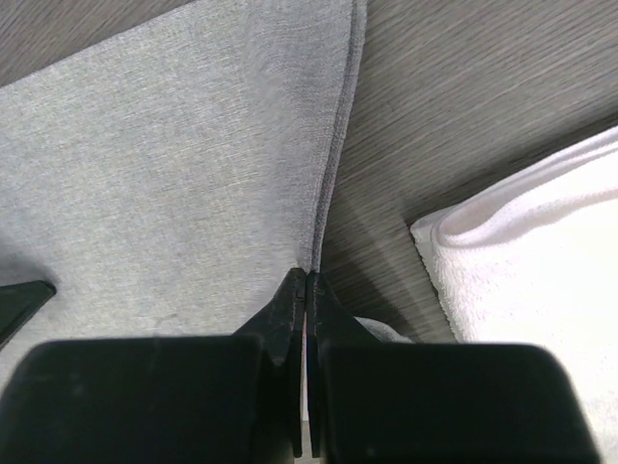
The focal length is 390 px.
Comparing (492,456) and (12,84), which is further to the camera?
(12,84)

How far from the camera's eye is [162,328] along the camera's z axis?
26.2 centimetres

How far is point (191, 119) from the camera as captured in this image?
8.14 inches

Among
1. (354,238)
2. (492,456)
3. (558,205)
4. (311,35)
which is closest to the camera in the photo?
(492,456)

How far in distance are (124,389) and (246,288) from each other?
206 millimetres

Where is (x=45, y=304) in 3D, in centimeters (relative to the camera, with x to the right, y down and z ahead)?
(-18.6, 5.1, 27.8)

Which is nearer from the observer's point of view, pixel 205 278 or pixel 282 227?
pixel 282 227

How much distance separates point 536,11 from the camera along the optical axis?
159 millimetres

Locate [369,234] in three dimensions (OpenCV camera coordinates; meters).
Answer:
(0.032, 0.001, 0.210)

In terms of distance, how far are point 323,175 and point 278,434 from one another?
5.73 inches

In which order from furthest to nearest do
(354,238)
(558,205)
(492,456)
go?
(354,238) → (558,205) → (492,456)

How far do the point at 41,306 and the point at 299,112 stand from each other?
216 millimetres

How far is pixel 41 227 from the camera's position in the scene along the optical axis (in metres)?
0.255

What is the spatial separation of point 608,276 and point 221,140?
18.8cm

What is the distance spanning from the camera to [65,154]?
0.232m

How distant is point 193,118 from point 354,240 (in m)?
0.106

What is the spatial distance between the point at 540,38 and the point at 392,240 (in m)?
0.110

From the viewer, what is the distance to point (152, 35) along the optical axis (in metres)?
0.196

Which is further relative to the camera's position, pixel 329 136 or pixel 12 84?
pixel 12 84

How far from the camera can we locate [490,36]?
0.165 meters

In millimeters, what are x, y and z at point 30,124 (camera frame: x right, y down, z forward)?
(-162, -63, 230)

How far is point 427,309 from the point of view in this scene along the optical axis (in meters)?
0.218

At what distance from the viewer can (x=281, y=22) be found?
17.7 centimetres
